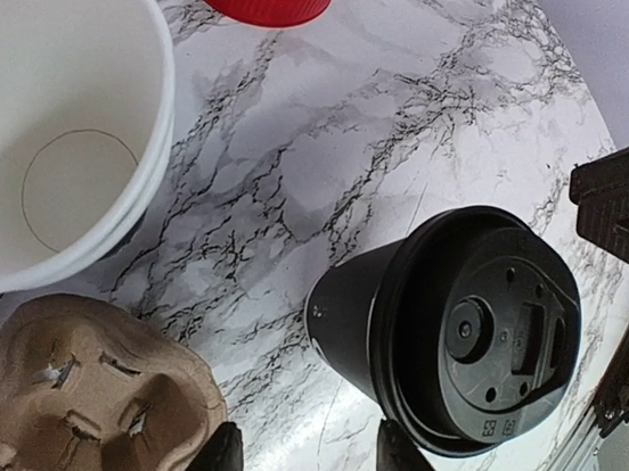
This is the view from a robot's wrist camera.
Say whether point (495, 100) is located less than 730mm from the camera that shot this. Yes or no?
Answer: Yes.
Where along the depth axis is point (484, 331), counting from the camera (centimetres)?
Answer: Roughly 10.7cm.
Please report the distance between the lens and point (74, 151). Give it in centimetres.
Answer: Roughly 15.7cm.
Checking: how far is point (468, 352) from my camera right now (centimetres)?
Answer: Roughly 10.5cm.
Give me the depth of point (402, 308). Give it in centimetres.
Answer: Roughly 10.8cm.
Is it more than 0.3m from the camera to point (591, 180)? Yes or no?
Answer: No.
